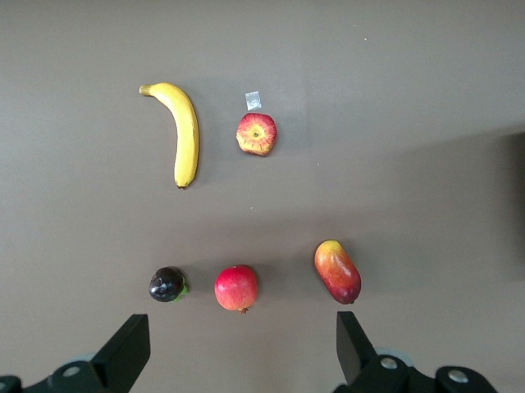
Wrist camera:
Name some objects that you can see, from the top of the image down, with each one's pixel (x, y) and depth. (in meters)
- clear tape piece: [253, 99], 0.557 m
- red apple: [256, 133], 0.516 m
- yellow banana: [186, 159], 0.553 m
- red apple: [341, 278], 0.543 m
- dark purple eggplant: [166, 284], 0.560 m
- red apple: [235, 287], 0.537 m

